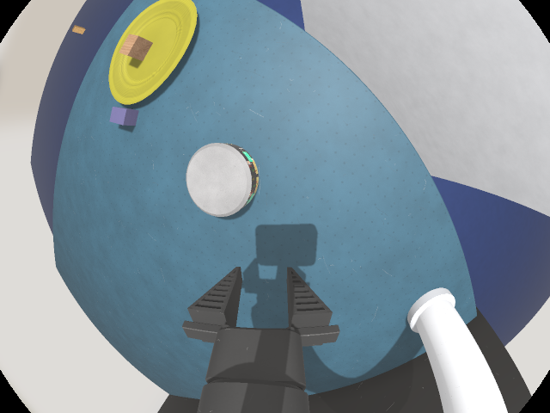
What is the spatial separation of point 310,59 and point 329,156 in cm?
12.0

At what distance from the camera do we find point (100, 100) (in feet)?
0.848

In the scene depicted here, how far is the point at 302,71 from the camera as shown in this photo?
0.193m

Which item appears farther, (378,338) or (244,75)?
(378,338)

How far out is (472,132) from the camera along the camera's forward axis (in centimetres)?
35.4

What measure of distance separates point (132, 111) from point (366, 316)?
0.494 meters

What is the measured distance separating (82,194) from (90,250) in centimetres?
17.3

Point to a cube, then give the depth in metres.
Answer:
[136,46], 0.185 metres

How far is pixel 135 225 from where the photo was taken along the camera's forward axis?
0.307 meters

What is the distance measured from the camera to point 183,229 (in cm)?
28.1

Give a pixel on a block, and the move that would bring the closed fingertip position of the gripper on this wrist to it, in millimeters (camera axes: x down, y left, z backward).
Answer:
[124, 116], offset (-194, 226, -72)

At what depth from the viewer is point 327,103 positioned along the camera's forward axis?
19.8cm

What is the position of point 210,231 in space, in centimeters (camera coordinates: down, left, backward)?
(3.6, 9.1, -27.1)

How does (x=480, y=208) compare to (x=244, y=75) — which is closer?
(x=244, y=75)

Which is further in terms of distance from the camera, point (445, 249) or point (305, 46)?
point (445, 249)

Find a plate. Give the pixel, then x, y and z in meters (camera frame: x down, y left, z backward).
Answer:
(161, 53), at (-0.238, 0.176, -0.210)

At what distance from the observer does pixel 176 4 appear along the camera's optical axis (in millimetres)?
173

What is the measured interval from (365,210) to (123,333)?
0.902 m

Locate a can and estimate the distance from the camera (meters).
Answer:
[222, 178], 0.209 meters

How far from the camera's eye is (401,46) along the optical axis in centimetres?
37.4

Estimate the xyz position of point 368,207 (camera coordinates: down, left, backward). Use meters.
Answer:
(0.002, -0.111, -0.219)
